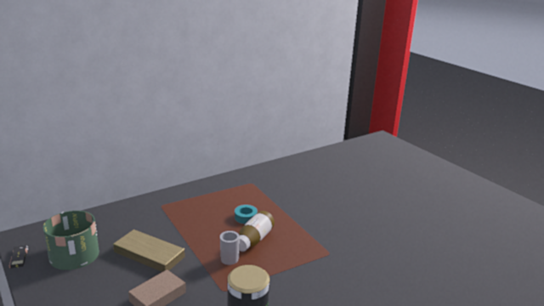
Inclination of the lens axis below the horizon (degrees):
25
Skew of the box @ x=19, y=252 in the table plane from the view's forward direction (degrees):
17
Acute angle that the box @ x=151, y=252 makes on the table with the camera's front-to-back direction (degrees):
63
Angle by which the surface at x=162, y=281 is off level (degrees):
0
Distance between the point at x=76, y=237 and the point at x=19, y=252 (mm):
149
